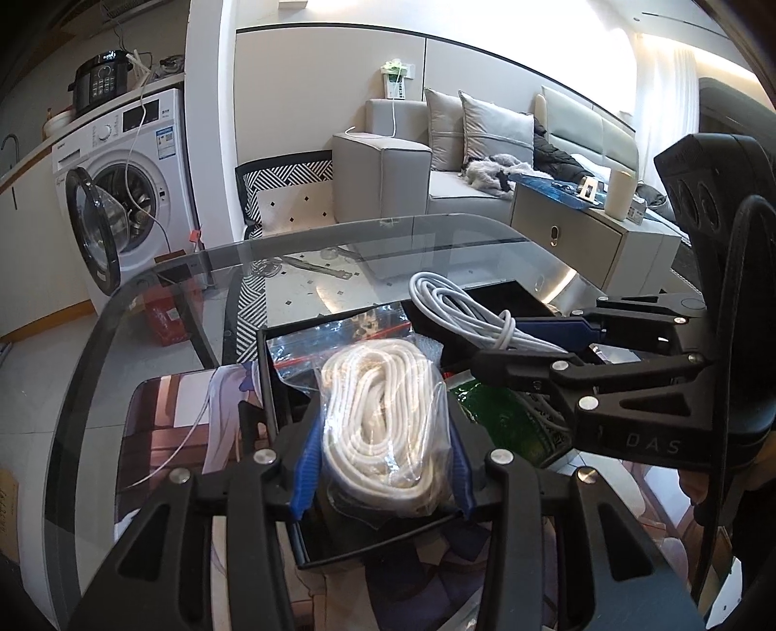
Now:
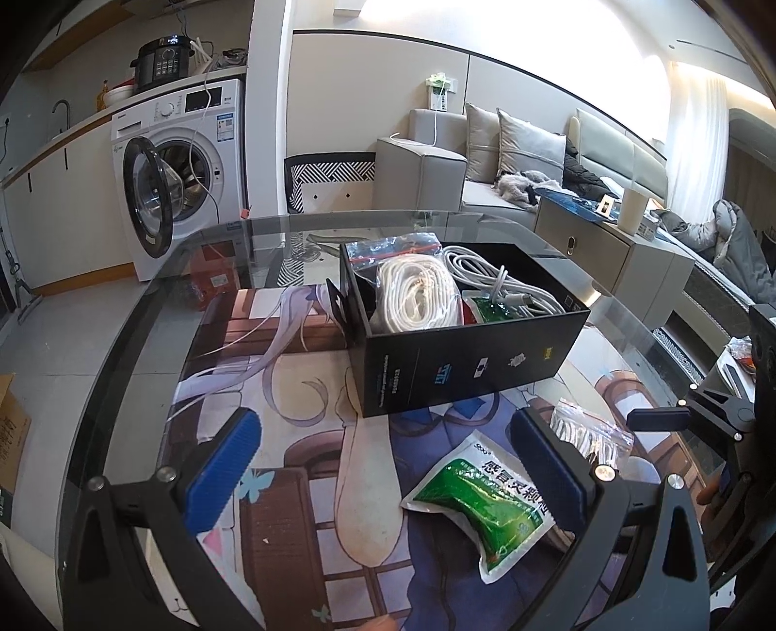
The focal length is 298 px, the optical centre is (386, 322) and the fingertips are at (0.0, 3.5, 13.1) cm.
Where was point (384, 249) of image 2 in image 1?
[326, 341]
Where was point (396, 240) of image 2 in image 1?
[342, 324]
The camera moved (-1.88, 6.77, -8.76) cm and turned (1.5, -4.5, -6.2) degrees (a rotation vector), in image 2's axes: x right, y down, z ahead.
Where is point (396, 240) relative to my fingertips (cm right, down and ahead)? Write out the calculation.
In image 1: (342, 324)
Lens distortion: small
Corrected for the turn = (342, 324) rotated by (-1.5, 4.5, 6.2) degrees = (365, 328)
Parallax in y = 328 - 240 = 88 px
Pixels from centre = 328 - 322 = 6 px
Depth = (focal length * move down - pixels from centre * move ahead) / parallax = (298 * 6.77 - 6 * (-8.76)) / 88 = (2017.46 - (-52.56)) / 88 = 2070.02 / 88 = 23.5 cm
Right of the camera = (x - centre x) * depth / focal length = (396 - 386) * 23.5 / 298 = 0.8 cm
Down from the camera = (y - centre y) * depth / focal length = (240 - 322) * 23.5 / 298 = -6.5 cm
From the fingertips = (right, down, depth) - fingertips = (0.8, -6.5, 23.5) - (0.0, 3.5, 13.1) = (0.8, -10.0, 10.4) cm
Between the fingers? no
